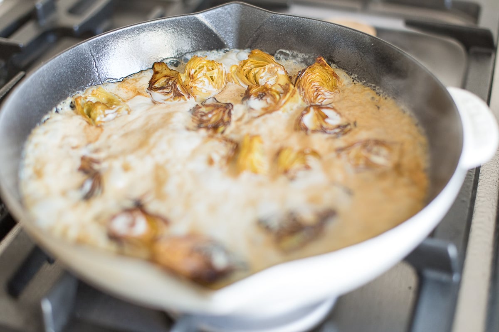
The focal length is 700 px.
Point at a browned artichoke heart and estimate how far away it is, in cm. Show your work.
Position in the image: (195, 257)
Edges: (153, 247), (237, 267)
Size in pixels = sqrt((237 - 153)^2 + (267 - 247)^2) = 86 px
Physical size: about 4.7 cm
Distance from the camera = focal length * physical size / size in pixels = 700 * 4.7 / 86 = 38.3 cm
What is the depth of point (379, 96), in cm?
54.6
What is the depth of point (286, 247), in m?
0.402
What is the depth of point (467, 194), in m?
0.515
